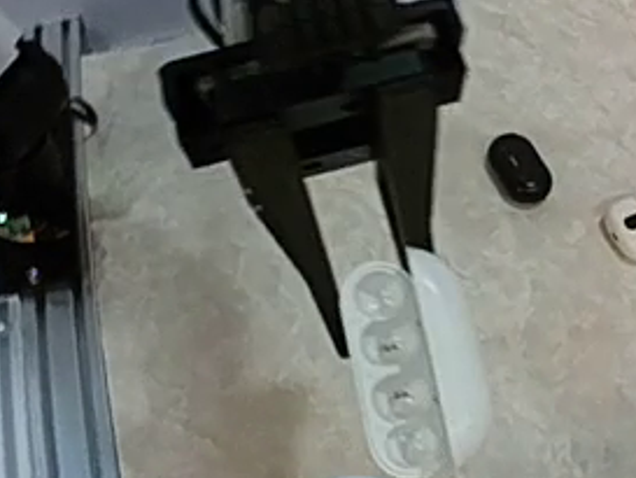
Prompt: What's nearer the camera in this picture, point (262, 434) or point (175, 218)?
Response: Point (262, 434) is nearer the lens.

Prompt: What's nearer the camera in this picture, point (78, 194) or point (157, 460)?
Response: Point (157, 460) is nearer the lens.

Prompt: What's nearer the camera in this picture, point (308, 350) or point (567, 52)?
Response: Point (308, 350) is nearer the lens.

Prompt: Compute the depth of point (569, 176) in camera coordinates.
Response: It's about 24.9 inches away.

